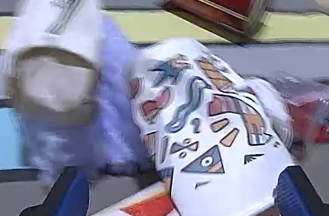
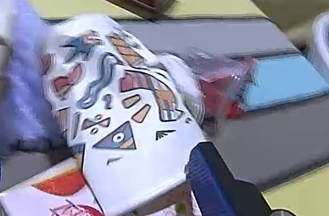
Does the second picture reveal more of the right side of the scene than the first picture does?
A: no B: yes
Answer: B
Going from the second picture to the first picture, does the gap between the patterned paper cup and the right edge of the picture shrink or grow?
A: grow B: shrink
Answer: B
